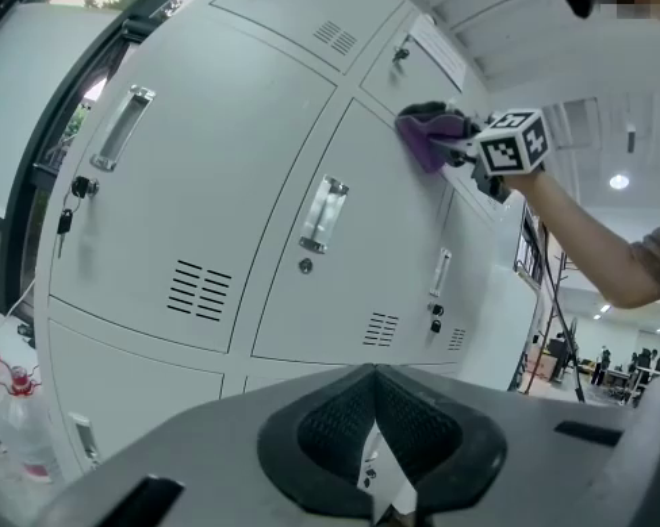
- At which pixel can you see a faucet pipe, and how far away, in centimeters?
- I can't answer that: there isn't a faucet pipe in the photo.
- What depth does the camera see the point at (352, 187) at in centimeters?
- 30.0 cm
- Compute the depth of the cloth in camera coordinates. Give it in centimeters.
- 30.6 cm
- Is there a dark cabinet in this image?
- no
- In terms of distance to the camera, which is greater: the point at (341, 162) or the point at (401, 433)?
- the point at (341, 162)
